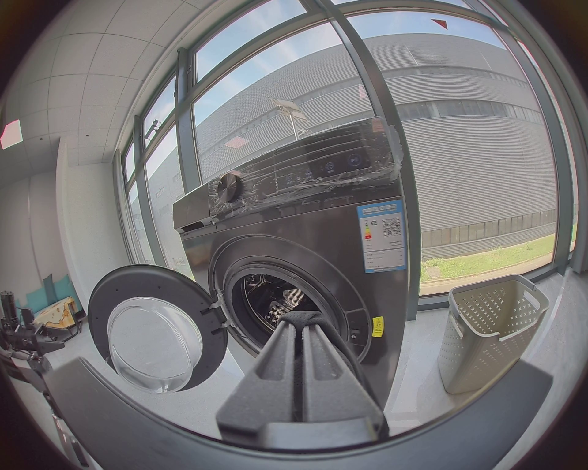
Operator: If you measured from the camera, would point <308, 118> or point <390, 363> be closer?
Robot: point <390, 363>
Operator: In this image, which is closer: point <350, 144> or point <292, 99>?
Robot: point <350, 144>
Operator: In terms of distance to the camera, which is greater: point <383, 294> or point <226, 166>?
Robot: point <226, 166>
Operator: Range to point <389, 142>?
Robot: 18.4 centimetres
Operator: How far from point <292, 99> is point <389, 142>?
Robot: 99.2 centimetres
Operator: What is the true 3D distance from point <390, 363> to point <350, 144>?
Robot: 45.8 centimetres
